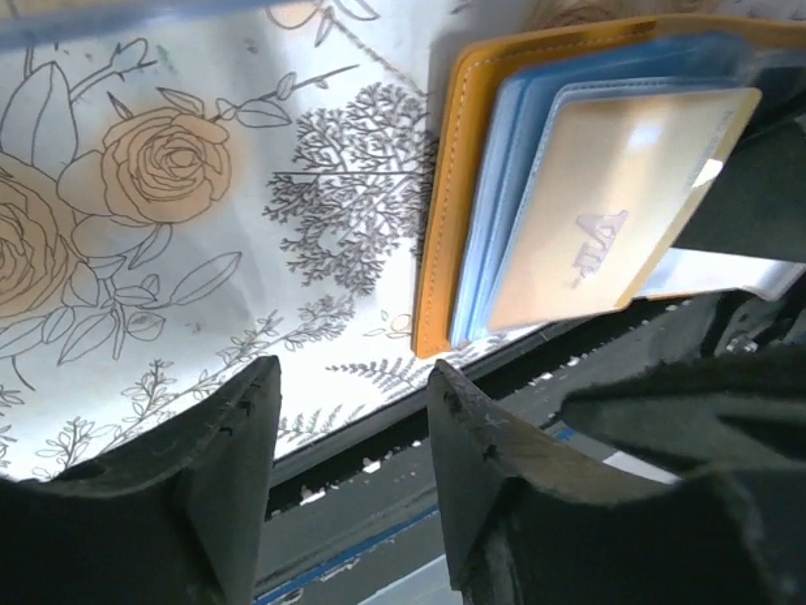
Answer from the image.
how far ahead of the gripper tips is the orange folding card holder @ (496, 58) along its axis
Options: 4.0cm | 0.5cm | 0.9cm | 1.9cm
4.0cm
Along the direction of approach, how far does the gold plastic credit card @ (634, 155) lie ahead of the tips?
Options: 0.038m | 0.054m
0.038m
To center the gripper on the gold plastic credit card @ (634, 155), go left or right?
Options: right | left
right
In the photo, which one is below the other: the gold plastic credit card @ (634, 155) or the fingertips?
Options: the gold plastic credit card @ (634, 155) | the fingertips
the fingertips
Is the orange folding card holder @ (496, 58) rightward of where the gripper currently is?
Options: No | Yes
Yes
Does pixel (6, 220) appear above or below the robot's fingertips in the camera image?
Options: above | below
above
